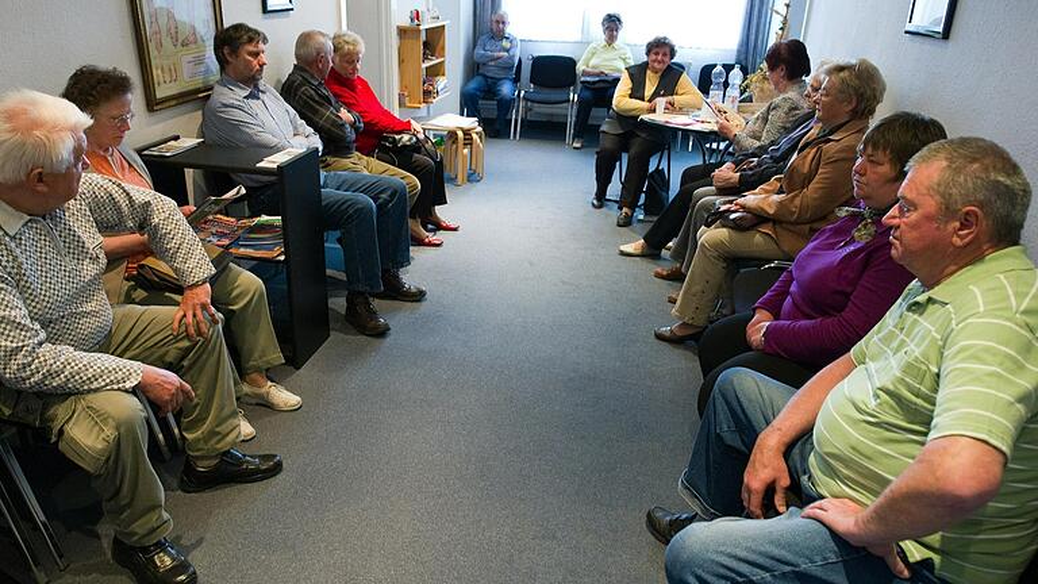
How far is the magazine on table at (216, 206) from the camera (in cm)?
232.0
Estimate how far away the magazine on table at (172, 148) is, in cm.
265.0
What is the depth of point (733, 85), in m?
4.273
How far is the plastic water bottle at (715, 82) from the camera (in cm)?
448.0
